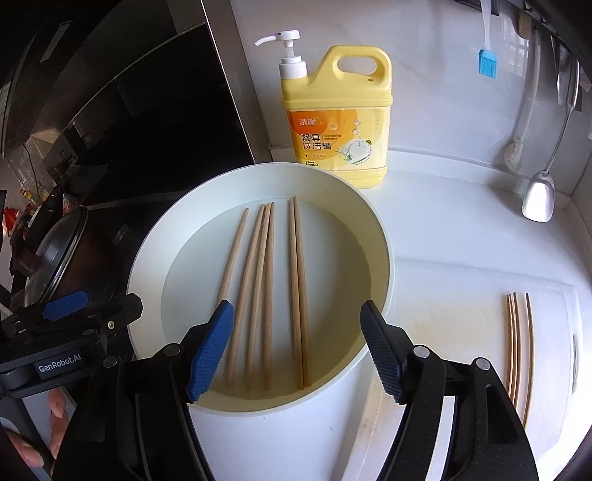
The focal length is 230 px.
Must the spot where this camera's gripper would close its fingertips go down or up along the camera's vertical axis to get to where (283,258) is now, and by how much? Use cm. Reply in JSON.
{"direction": "up", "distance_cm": 3.0}

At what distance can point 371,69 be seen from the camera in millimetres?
220

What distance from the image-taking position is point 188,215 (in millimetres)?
292

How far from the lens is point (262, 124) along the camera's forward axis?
34.5 cm

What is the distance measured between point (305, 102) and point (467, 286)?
291mm

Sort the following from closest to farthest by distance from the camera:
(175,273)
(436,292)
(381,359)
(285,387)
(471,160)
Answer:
(381,359)
(285,387)
(436,292)
(175,273)
(471,160)

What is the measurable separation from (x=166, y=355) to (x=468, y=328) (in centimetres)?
26.8

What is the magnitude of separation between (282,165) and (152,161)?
279 mm

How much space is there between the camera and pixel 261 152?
0.358 m

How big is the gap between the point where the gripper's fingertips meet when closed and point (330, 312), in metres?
0.099

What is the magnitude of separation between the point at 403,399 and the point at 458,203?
0.353 meters

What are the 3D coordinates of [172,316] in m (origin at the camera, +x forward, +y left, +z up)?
(0.241, 0.153, -0.078)

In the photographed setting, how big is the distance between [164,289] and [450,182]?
0.488m

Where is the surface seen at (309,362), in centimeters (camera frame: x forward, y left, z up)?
(19.5, -1.1, -10.2)

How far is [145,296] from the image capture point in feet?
0.751

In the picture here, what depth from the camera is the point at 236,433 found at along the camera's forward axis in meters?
0.179

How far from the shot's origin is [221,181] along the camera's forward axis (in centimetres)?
29.0

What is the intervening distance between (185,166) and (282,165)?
0.202m

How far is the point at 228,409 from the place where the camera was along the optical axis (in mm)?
136

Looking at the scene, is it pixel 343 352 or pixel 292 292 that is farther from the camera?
pixel 292 292

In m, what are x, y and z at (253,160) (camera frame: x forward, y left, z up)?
(0.333, 0.069, 0.145)

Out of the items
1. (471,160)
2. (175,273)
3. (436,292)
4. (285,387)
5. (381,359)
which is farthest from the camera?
(471,160)

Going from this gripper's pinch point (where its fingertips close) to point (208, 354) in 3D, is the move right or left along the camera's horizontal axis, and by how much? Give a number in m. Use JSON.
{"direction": "left", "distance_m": 0.036}

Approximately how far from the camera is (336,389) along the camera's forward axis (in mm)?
194

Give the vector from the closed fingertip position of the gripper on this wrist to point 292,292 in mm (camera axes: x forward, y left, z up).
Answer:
(105, 6, -5)

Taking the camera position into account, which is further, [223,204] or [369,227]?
[223,204]

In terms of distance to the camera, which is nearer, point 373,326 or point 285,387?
point 373,326
